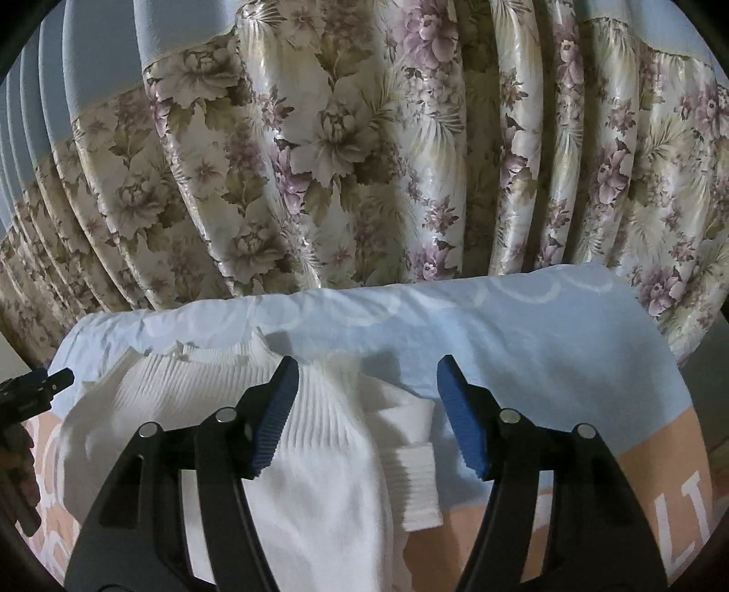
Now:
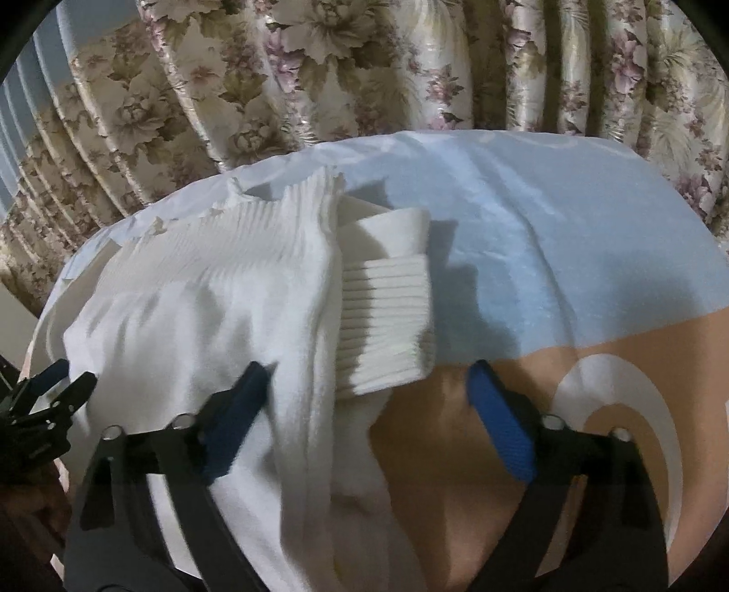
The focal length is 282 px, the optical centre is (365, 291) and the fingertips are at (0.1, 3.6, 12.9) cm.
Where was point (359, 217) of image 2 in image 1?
[381, 407]
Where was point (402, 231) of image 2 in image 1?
[415, 422]
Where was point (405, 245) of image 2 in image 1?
[418, 433]
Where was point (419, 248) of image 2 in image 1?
[427, 435]
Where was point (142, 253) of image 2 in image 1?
[168, 377]
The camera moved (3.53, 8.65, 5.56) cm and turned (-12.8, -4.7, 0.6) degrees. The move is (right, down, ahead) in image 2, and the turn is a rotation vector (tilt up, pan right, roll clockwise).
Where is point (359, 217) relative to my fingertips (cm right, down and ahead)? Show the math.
In image 1: (381, 407)
Lens distortion: too large to triangulate
Depth ≈ 16.0 cm
Right of the camera = (x − centre x) × depth / focal length = (359 − 365) × 16.0 / 282 = -0.3 cm
Down from the camera = (y − centre y) × depth / focal length = (217 − 291) × 16.0 / 282 = -4.2 cm
From the fingertips = (right, down, depth) − fingertips = (-0.3, -4.2, 16.0) − (0.1, 3.6, 12.9) = (-0.4, -7.8, 3.1) cm
Between the fingers? no
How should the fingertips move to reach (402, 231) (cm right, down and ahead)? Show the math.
In image 1: (415, 422)
Lens distortion: too large to triangulate
Depth ≈ 14.1 cm
Right of the camera = (x − centre x) × depth / focal length = (402 − 365) × 14.1 / 282 = 1.8 cm
Down from the camera = (y − centre y) × depth / focal length = (231 − 291) × 14.1 / 282 = -3.0 cm
From the fingertips = (right, down, depth) − fingertips = (1.8, -3.0, 14.1) − (0.1, 3.6, 12.9) = (1.7, -6.6, 1.2) cm
Between the fingers? no
